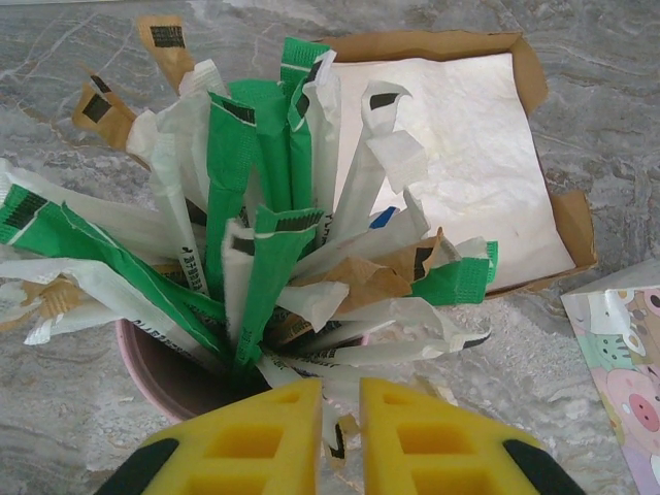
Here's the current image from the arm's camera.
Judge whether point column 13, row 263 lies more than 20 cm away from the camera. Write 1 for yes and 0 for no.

0

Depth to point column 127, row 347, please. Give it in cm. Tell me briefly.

Close to 15.4 cm.

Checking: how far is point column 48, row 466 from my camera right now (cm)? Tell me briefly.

Roughly 27.2 cm.

